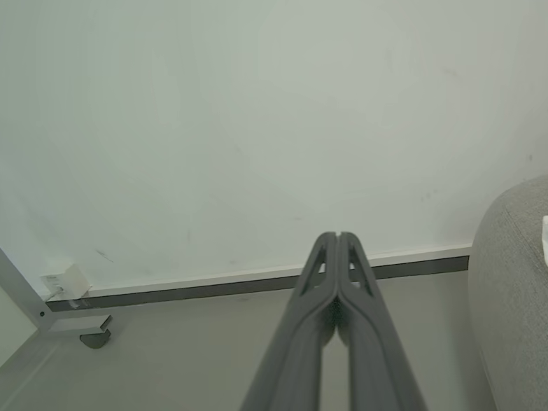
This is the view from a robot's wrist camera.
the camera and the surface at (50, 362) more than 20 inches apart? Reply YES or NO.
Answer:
YES
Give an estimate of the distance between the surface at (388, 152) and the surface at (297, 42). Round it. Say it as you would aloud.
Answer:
ten inches
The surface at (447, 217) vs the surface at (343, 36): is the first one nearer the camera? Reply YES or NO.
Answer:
NO
